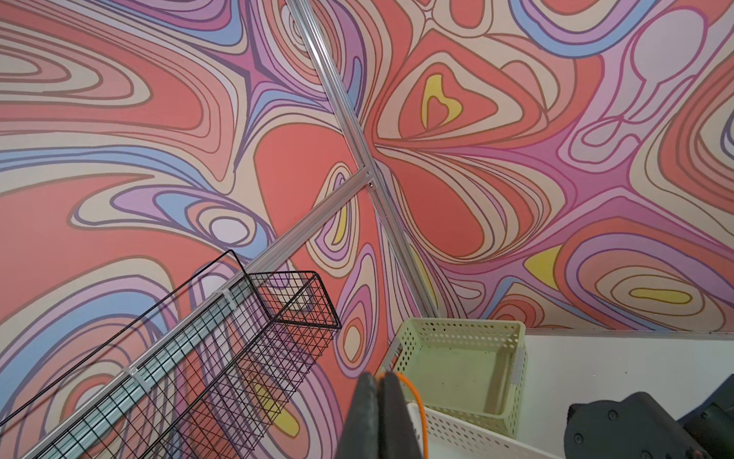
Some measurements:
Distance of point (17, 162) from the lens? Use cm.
38.4 cm
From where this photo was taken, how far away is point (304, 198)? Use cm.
69.6 cm
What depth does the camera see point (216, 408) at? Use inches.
20.6 in
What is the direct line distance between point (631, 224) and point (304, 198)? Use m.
0.632 m
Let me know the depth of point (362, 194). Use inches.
33.0 in
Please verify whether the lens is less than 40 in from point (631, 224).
yes
